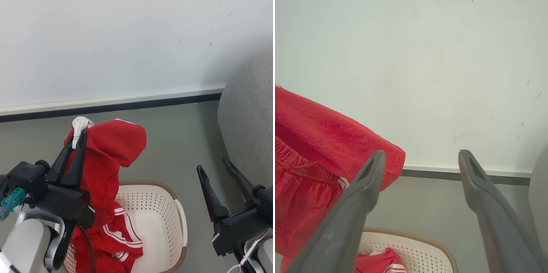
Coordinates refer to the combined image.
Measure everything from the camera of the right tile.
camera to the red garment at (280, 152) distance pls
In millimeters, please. Roughly 172 millimeters.
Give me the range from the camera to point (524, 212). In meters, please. Maybe 0.533 meters.
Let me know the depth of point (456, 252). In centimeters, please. 48.9 centimeters or so.
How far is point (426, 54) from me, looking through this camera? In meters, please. It's roughly 0.537 meters from the lens.
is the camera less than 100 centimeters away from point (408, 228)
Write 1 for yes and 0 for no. 1
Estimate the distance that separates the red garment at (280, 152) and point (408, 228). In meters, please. Roughly 0.522 meters in a straight line.
